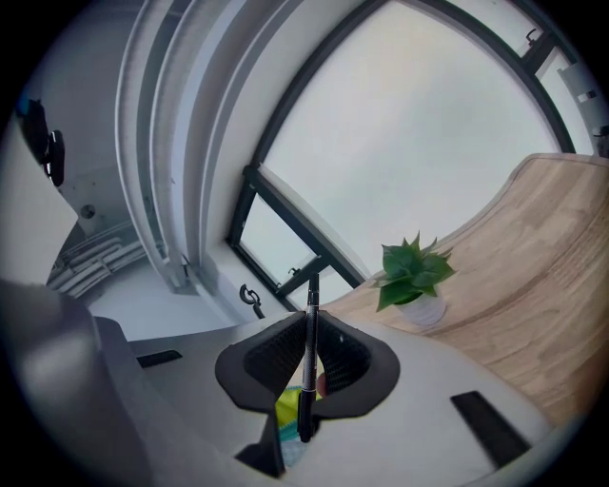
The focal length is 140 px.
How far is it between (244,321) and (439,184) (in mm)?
2373

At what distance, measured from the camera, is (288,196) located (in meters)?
1.00

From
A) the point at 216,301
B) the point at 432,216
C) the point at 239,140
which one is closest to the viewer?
the point at 432,216

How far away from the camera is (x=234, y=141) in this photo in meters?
0.69

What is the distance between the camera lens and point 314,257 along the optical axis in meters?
1.09

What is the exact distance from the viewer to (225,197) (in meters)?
1.03

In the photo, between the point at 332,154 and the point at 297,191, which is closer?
the point at 332,154

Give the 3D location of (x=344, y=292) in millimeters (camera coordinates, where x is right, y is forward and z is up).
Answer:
(265, 1082, -397)

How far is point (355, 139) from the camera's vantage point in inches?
25.72

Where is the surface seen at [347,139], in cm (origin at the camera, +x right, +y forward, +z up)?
(19.7, 67.0, 55.6)

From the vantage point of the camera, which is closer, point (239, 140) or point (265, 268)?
point (239, 140)

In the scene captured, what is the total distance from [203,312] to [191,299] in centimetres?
26.6

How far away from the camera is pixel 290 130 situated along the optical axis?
30.80 inches

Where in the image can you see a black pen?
[308,376]

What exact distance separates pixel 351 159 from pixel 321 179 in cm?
21.9

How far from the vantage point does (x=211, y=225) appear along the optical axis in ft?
3.77

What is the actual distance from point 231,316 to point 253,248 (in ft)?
3.45

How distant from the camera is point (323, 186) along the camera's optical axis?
861 millimetres
